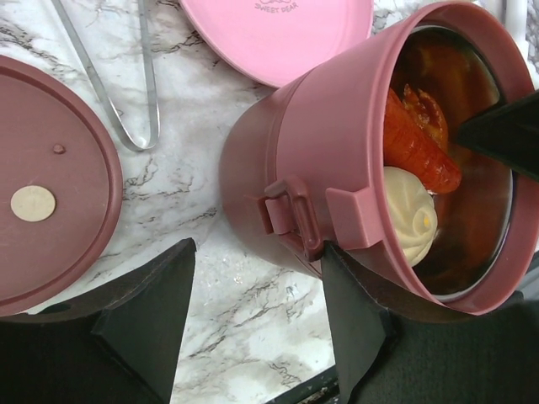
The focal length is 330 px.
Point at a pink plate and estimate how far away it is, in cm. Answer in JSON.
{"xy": [274, 39], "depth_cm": 28.2}
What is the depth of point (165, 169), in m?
0.240
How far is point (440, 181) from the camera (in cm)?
19.4
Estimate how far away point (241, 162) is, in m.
0.210
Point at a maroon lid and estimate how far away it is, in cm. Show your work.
Pixel: (56, 149)
Endpoints: (61, 83), (61, 290)
Span in the image = 290 - 83 = 207 px
Actual span ≈ 12.2 cm
Depth = focal length · actual span / span in the image = 330 · 12.2 / 207 = 19.4 cm
